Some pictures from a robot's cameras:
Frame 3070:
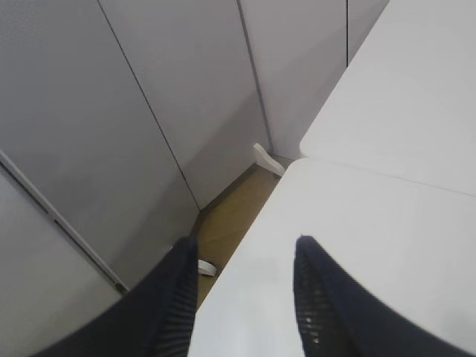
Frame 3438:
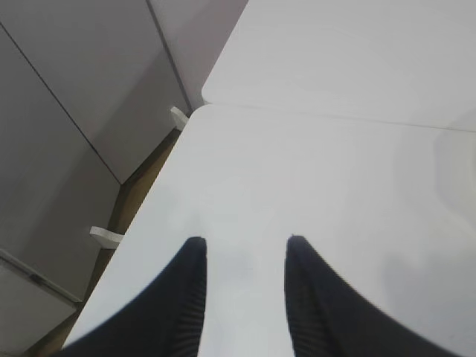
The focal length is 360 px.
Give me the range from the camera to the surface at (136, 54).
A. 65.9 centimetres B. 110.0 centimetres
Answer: B
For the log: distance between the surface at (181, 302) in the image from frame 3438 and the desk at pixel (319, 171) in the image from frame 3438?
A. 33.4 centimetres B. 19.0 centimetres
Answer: A
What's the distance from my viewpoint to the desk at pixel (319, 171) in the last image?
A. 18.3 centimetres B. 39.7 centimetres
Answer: B
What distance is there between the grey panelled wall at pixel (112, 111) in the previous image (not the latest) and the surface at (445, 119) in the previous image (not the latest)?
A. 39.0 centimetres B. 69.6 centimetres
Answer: B
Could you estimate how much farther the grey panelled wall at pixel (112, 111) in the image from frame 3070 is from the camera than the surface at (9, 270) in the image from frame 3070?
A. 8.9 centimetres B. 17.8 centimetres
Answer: B
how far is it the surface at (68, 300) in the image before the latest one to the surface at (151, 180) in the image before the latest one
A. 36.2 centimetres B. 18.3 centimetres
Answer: A
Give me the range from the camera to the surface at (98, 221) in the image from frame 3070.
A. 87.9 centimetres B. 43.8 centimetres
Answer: A
